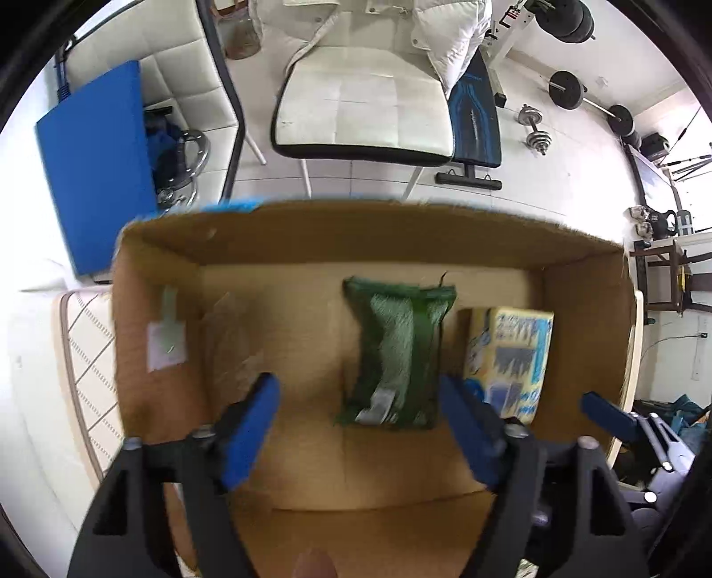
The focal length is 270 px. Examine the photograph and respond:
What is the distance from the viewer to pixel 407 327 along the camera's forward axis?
0.172 metres

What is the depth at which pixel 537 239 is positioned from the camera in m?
0.134

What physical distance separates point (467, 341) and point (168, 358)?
228 mm

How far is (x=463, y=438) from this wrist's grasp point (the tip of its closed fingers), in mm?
62

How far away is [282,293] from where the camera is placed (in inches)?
8.02

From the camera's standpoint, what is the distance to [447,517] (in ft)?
0.604

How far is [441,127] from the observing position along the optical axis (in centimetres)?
52.8

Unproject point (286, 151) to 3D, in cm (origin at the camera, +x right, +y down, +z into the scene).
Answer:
(-15.9, -33.1, 52.6)

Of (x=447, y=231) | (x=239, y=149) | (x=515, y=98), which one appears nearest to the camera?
(x=447, y=231)

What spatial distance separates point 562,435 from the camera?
17.8 centimetres

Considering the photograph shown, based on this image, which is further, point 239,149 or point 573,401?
point 239,149

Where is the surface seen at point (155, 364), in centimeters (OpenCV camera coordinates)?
(-12.7, 4.0, 13.3)

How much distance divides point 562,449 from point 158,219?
0.686 ft

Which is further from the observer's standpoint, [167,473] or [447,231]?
[447,231]

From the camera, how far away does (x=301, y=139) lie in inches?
20.04

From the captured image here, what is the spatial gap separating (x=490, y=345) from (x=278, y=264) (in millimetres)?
168

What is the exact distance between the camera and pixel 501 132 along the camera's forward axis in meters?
0.985

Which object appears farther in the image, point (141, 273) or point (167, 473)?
point (141, 273)

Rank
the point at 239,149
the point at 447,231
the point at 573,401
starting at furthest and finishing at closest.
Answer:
the point at 239,149 > the point at 573,401 > the point at 447,231

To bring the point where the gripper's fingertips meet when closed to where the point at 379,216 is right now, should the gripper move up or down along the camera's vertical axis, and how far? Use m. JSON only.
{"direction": "up", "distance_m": 0.072}

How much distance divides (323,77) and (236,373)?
2.258ft

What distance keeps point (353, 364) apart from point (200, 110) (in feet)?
2.032

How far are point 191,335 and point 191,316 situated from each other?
1.5 centimetres

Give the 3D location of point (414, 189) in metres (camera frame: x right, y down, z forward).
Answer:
(0.213, -0.417, 0.946)

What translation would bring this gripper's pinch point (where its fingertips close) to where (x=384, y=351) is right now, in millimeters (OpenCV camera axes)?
(18, -1, 47)

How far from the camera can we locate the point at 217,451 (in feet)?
0.198

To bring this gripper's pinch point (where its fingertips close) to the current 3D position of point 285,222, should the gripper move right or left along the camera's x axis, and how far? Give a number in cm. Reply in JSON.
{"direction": "left", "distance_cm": 3.2}
